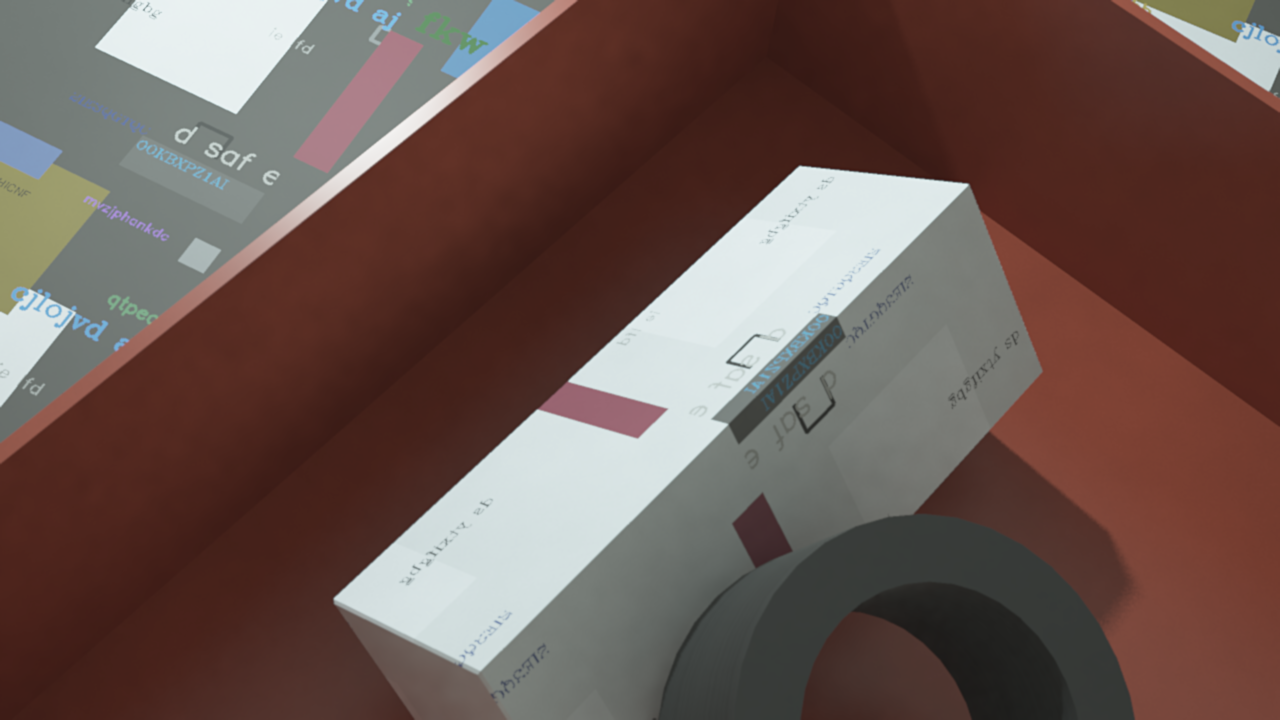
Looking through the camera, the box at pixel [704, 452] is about 18.6 inches away.
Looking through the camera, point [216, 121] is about 24.9 inches away.
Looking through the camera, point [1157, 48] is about 20.9 inches away.
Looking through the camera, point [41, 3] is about 25.7 inches away.
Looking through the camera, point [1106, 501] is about 22.9 inches away.
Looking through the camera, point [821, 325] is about 19.5 inches away.
